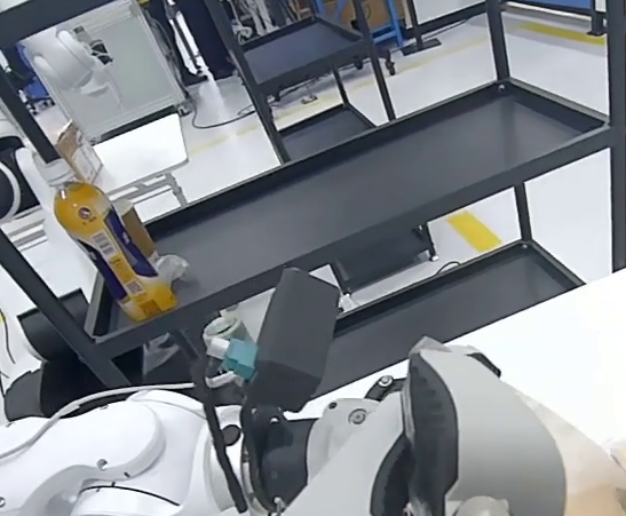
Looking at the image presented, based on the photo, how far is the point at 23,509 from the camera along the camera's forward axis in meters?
0.327

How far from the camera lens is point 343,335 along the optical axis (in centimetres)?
114.4

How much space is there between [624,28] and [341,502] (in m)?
0.786

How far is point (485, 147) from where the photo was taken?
83.9cm

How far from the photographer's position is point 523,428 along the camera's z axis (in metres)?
0.089

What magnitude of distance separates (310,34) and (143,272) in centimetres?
138.5

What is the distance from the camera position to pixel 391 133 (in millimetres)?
982

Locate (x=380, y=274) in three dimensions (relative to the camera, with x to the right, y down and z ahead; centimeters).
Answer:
(21.1, 8.0, 183.7)

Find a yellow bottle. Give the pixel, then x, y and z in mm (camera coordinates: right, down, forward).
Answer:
(110, 249), at (-228, 3, 700)

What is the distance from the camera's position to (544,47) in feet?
10.845

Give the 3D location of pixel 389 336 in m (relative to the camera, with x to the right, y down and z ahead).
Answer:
(0.143, 0.171, 1.080)

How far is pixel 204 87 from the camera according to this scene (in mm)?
4463

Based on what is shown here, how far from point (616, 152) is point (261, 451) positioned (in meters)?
0.694

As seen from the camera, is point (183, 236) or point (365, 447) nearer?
point (365, 447)

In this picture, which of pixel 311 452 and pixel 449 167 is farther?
pixel 449 167

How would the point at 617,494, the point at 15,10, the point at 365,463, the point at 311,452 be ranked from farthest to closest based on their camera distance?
the point at 15,10
the point at 311,452
the point at 617,494
the point at 365,463

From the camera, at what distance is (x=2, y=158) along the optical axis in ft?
4.902

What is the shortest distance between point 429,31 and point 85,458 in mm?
4190
